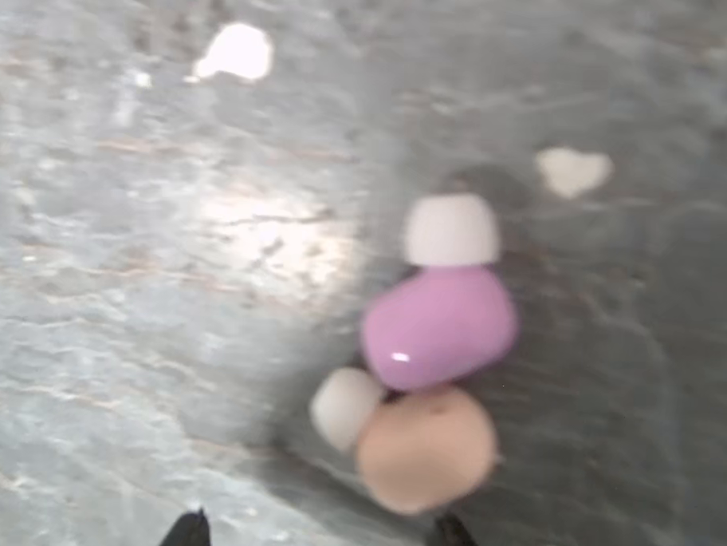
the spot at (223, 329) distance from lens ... 0.098 metres
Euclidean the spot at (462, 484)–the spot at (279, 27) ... 0.069 metres
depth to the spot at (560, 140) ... 0.073 metres
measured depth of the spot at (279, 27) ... 0.077 metres
